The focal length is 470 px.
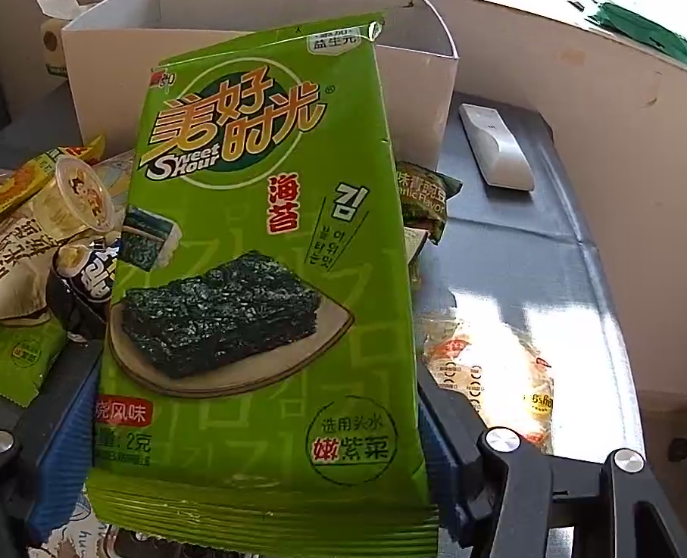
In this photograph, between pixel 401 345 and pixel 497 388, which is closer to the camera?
pixel 401 345

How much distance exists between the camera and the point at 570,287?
0.31 m

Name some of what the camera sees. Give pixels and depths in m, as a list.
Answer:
- green seaweed bag (263, 280): 0.099 m

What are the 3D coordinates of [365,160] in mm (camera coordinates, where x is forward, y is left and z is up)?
(103, -5, 26)

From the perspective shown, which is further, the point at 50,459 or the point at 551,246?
the point at 551,246

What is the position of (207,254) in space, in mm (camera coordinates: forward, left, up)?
(103, 31, 5)

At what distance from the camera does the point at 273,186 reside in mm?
106

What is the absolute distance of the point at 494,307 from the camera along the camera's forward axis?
29.2 cm

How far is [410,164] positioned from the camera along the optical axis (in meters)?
0.29

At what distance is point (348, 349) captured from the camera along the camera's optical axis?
0.294 feet

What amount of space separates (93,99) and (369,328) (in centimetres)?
31.9

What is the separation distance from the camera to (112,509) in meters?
0.08

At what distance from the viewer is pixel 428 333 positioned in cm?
25.8

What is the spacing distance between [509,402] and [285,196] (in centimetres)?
17.5

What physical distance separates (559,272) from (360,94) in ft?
0.88

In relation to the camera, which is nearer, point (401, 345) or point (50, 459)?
point (50, 459)

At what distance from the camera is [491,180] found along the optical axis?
378 mm

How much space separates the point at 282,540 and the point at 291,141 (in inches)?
3.50
